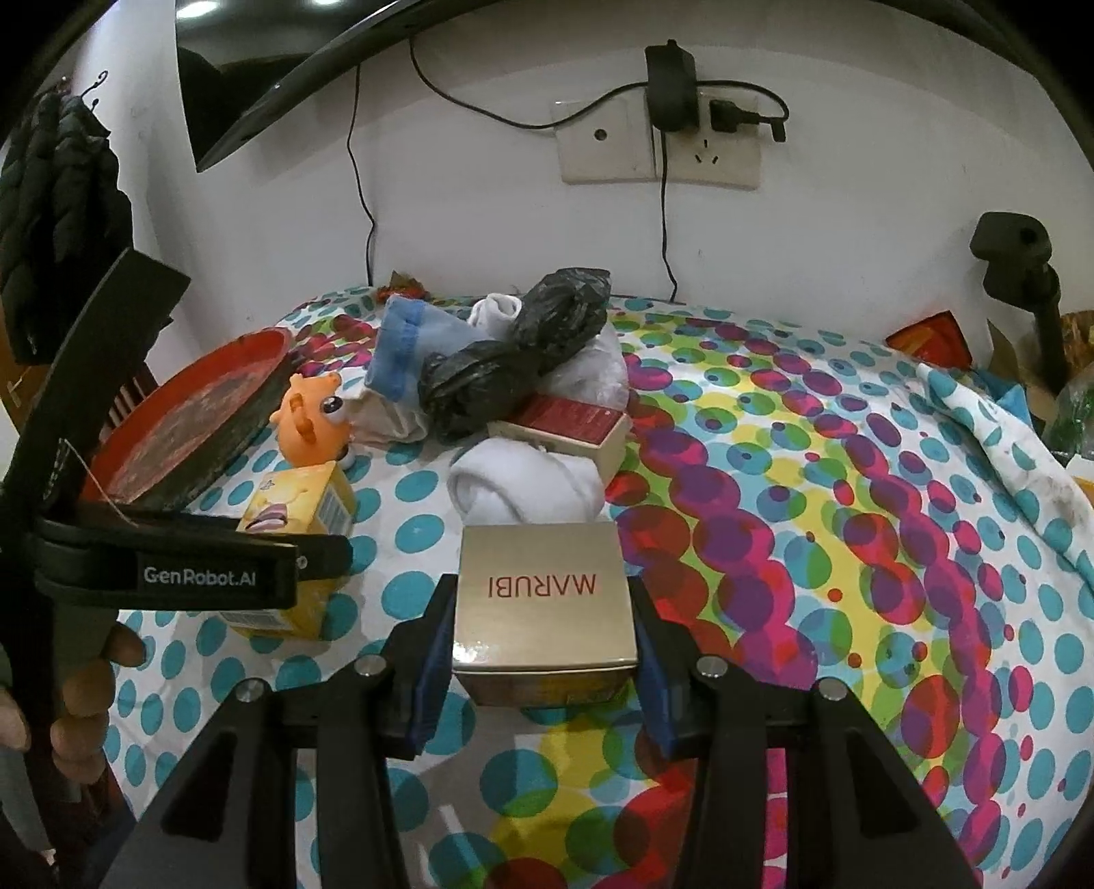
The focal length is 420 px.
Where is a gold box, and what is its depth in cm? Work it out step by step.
Pixel: (545, 621)
Edge pixels: (454, 618), (631, 612)
Size in the image = sqrt((631 - 454)^2 + (618 - 612)^2) = 177 px
Physical size: about 4.3 cm
Distance from the camera = focal length * physical size / size in the image = 420 * 4.3 / 177 = 10.2 cm
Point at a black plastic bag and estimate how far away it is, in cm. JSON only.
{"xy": [476, 387], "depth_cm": 17.4}
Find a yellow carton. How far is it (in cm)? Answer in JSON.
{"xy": [309, 498], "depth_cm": 17.7}
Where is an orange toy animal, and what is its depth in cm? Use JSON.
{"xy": [313, 424], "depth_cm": 20.3}
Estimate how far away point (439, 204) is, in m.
0.377
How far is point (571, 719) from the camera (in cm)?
12.2
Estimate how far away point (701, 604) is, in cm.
14.5
